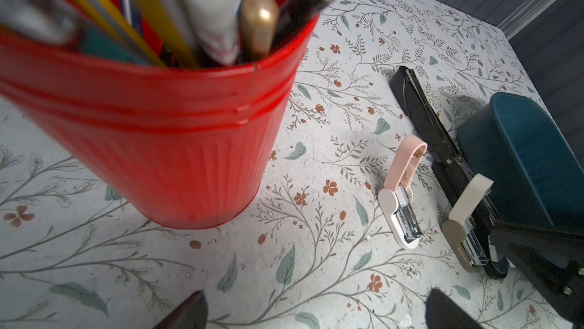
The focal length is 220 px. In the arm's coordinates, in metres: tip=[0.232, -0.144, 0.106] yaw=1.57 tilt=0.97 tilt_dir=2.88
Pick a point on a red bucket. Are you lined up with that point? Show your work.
Red bucket: pixel (174, 133)
Going straight down, the gripper lands at: (269, 298)
Offset right in the picture ≈ -0.056 m
Offset up in the picture ≈ 0.041 m
Picture right, in the arm's axes = (cos(yaw), sin(yaw)) = (cos(1.57), sin(1.57)) = (0.001, 1.000)
Picture up, in the arm's axes = (-sin(yaw), cos(yaw)) = (-1.000, 0.001)
Move = offset right · picture right + offset up · picture up = -0.056 · (0.001, 1.000) + 0.041 · (-1.000, 0.001) = (-0.041, -0.056) m
Goal = tip + move = (0.232, -0.144) + (-0.041, -0.056) = (0.191, -0.200) m
Distance to move = √((-0.041)² + (-0.056)²) = 0.069 m
Lined up (within 0.02 m)? 0.069 ≥ 0.02, so no
